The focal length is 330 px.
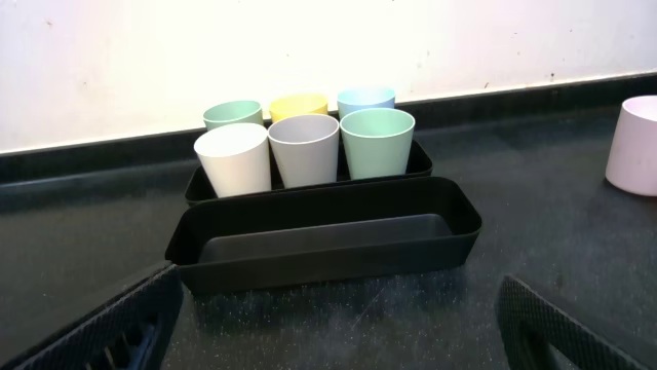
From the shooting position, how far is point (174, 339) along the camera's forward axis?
249 millimetres

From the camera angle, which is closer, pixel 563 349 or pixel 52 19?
pixel 563 349

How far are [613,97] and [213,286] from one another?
62.2cm

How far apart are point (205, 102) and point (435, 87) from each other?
0.330 meters

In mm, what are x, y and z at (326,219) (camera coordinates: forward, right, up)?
(331, 6, -33)

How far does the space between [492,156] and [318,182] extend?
0.798ft

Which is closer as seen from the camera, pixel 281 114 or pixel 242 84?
pixel 281 114

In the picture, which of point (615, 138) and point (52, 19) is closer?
point (615, 138)

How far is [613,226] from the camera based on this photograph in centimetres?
30.3

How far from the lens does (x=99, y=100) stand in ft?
1.478

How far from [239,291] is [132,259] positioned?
0.129m

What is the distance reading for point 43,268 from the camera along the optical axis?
33.1 cm

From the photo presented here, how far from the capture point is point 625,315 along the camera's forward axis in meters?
0.230

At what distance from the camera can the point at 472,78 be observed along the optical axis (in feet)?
1.583

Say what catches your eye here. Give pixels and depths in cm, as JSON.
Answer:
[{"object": "black tray", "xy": [421, 159], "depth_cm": 36.3}]

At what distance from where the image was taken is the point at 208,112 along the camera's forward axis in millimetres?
417

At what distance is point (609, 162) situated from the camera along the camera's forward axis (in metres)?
0.356

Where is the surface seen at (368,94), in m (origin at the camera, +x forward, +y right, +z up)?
(0.429, 0.060, 0.118)
